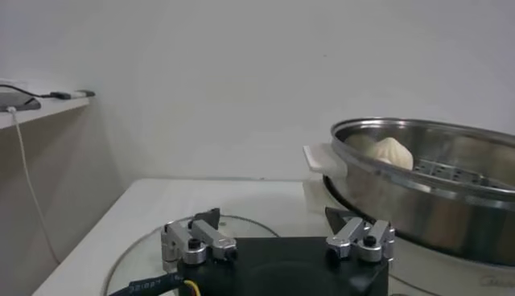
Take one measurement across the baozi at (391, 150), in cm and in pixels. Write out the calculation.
True span ≈ 6.3 cm
Opposite edges: (374, 145), (413, 158)
Span in pixels = √((413 − 374)² + (158 − 145)²) = 41 px
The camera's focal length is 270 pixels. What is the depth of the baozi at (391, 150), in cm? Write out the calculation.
Depth = focal length × true span ÷ span in pixels = 270 × 6.3 ÷ 41 = 41.5 cm
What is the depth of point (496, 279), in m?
0.241
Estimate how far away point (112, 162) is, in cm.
70.3
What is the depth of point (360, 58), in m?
0.626
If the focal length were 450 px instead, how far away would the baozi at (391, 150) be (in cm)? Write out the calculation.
Depth = focal length × true span ÷ span in pixels = 450 × 6.3 ÷ 41 = 69.1 cm
